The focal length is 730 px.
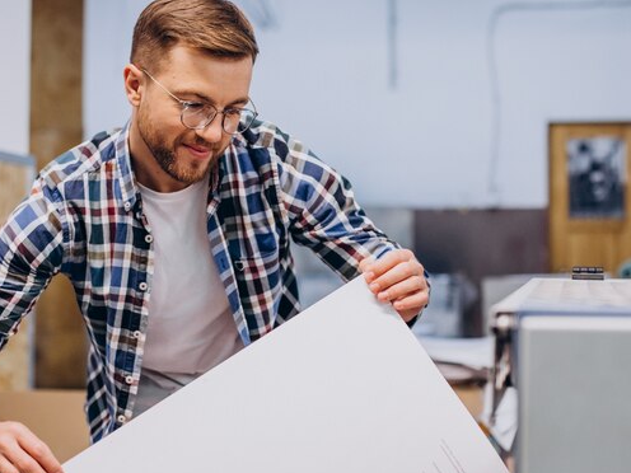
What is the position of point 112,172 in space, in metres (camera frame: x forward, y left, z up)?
(1.18, 0.33, 0.10)

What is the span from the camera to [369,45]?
15.6 feet

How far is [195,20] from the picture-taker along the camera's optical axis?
1075mm

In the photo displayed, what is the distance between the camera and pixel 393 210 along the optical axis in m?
4.71

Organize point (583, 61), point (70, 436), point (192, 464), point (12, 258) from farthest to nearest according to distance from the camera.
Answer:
point (583, 61) > point (70, 436) > point (12, 258) > point (192, 464)

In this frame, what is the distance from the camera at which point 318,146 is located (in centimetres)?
482

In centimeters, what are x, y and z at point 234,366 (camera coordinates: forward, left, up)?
(69, 8, -12)

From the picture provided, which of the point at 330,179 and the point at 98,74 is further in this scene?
the point at 98,74

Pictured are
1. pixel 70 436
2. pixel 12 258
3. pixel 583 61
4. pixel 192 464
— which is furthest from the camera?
pixel 583 61

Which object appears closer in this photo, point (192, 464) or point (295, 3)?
point (192, 464)

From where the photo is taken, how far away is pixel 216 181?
1.18 m

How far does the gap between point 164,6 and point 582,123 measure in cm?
405

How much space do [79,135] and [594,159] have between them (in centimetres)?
342

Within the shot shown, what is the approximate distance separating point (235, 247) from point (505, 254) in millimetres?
3760

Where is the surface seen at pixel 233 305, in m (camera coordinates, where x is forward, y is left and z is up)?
(1.17, 0.13, -0.11)

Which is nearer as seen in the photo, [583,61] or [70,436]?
[70,436]

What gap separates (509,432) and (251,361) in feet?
0.98

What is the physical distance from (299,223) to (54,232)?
38cm

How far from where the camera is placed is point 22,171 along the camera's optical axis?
2563mm

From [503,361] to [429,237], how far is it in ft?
13.9

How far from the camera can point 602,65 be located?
15.2ft

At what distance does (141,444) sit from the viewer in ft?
2.17

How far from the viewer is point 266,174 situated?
1.20m
